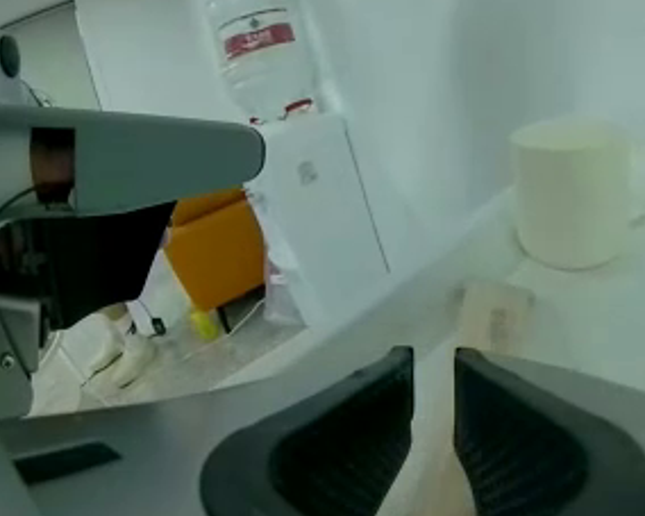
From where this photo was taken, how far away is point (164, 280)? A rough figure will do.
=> 290 cm.
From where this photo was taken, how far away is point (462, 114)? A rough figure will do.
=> 53 cm.
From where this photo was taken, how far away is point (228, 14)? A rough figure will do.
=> 82 cm.
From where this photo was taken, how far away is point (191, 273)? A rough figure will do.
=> 167 cm.
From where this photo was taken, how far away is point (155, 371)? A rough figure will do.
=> 193 cm.
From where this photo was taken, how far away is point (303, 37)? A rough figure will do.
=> 88 cm.
